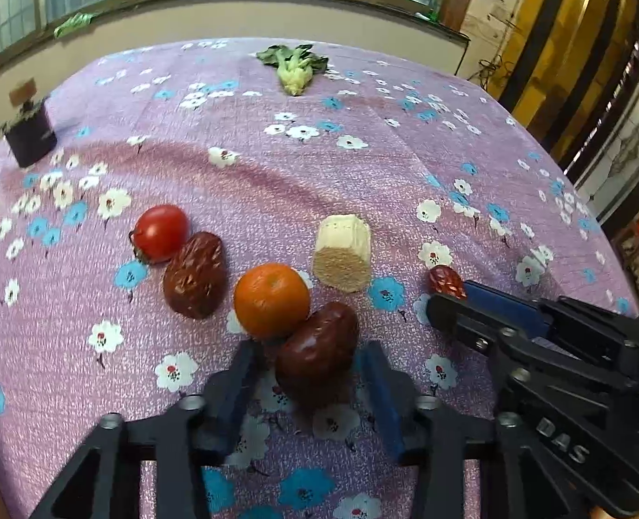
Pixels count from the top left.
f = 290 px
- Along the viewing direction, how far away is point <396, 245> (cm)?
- 16.8 cm
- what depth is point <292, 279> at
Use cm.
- 12.2 cm
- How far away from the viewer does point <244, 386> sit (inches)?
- 3.4 in
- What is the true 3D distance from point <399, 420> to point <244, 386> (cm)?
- 5.1 cm
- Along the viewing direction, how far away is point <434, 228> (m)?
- 0.192 m
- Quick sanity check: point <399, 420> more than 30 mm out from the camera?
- yes
